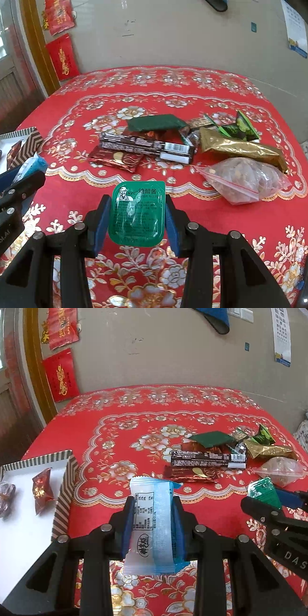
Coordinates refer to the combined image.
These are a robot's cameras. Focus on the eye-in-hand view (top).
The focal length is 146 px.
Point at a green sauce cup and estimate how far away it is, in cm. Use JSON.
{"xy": [137, 213], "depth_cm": 10.4}
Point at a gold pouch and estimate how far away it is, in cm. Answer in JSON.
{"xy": [239, 147], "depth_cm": 16.9}
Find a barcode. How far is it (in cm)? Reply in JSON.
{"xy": [177, 148], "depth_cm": 19.3}
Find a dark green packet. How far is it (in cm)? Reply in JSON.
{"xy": [155, 122], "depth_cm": 21.9}
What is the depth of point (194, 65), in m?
0.51
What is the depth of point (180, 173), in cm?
19.3
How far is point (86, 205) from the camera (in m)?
0.18
